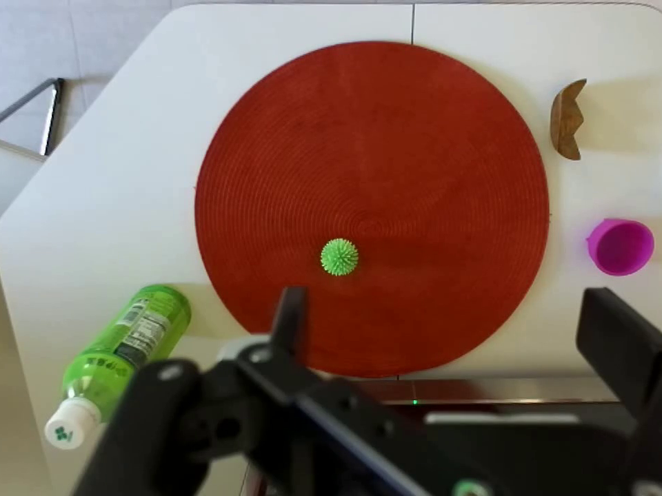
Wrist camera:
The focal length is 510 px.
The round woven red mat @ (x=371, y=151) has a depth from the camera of 0.51 m.
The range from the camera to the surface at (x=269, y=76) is 0.50 m.
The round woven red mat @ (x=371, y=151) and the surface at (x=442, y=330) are 0.22 m apart.
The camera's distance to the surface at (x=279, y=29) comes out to 0.48 m.
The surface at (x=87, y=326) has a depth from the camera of 0.60 m.
